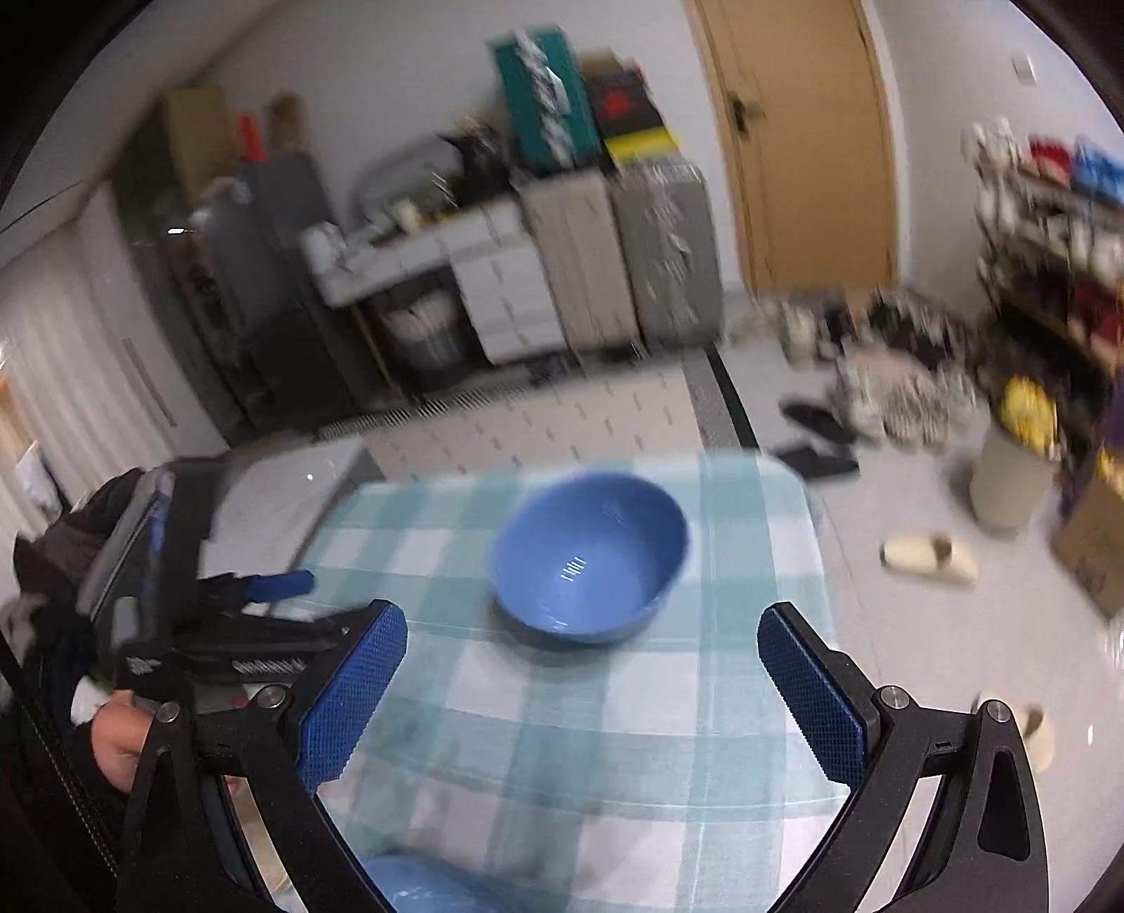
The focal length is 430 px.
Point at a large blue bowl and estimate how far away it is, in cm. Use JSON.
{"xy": [583, 565], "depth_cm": 42.6}
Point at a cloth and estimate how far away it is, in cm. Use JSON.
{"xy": [650, 772], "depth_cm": 28.2}
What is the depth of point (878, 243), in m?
1.583
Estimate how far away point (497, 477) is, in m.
0.594
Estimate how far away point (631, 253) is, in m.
1.418
